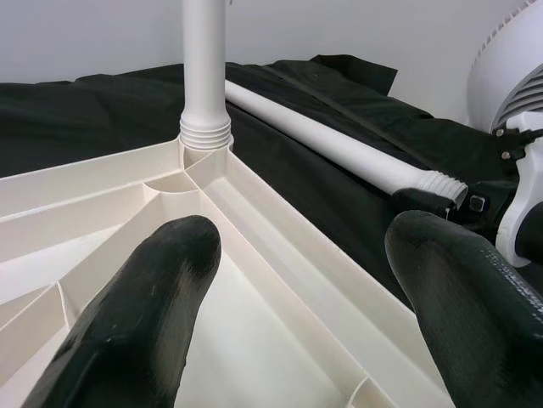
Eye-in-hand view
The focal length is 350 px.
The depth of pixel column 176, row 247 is 3.0 inches.
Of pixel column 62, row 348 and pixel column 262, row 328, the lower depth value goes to pixel column 62, row 348.
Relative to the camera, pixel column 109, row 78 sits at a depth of 20.9 inches.
